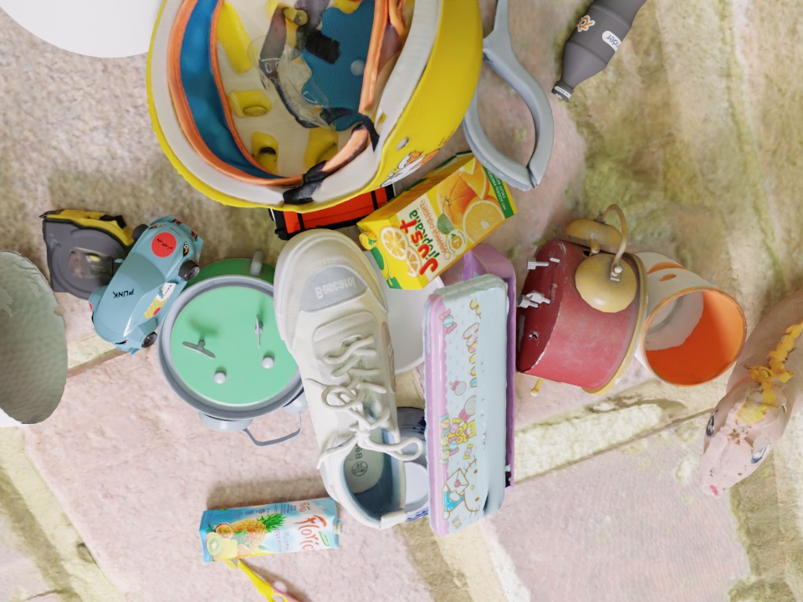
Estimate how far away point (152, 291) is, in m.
0.56
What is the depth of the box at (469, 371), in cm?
61.6
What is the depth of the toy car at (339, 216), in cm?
60.1
